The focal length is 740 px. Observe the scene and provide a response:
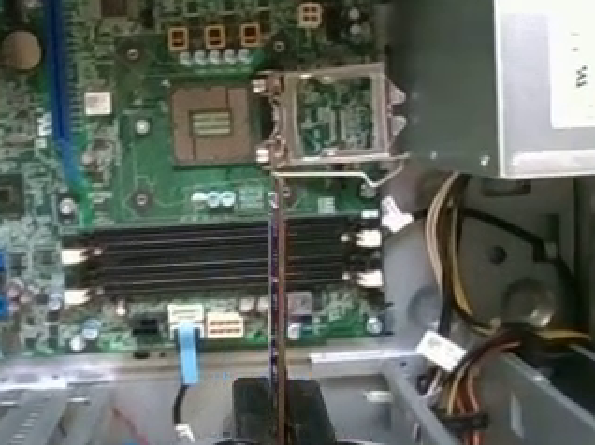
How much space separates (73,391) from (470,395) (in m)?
0.206

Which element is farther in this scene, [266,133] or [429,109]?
[266,133]

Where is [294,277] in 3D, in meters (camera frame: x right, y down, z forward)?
(-0.002, 0.029, 0.389)

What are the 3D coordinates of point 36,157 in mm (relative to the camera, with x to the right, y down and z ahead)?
(-136, -34, 373)

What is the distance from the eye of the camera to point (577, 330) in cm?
41.9

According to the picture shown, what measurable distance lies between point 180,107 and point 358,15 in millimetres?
103

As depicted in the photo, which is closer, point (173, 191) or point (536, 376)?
point (536, 376)

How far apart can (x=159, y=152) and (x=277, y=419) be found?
252 mm

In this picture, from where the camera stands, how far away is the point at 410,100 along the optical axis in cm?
35.6

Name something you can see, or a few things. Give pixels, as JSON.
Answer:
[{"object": "ram", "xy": [275, 287]}]

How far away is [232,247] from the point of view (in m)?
0.383

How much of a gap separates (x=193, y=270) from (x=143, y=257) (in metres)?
0.027

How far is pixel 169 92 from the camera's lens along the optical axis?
1.232 ft

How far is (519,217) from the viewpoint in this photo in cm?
41.4

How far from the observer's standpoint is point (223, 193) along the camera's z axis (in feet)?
1.255

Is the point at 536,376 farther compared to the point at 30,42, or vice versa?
the point at 30,42

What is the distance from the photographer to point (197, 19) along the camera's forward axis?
0.373 meters

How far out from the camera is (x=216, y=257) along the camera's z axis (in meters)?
0.383
